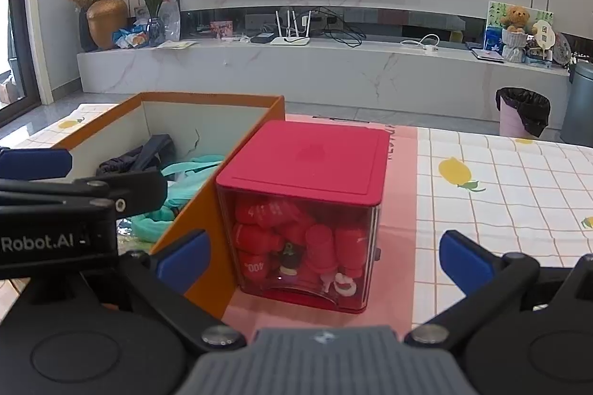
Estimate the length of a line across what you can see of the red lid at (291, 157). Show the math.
Real size: about 11.4 cm
Edges: (239, 151), (385, 169)
Size in the image = sqrt((385 - 239)^2 + (169 - 151)^2) = 147 px
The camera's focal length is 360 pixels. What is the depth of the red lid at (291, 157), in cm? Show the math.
Depth = focal length * real size / size in the image = 360 * 11.4 / 147 = 27.9 cm
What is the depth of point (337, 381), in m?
0.042
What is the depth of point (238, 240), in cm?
25.9
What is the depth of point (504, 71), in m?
1.525
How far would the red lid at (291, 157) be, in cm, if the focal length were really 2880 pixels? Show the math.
Depth = focal length * real size / size in the image = 2880 * 11.4 / 147 = 223.3 cm
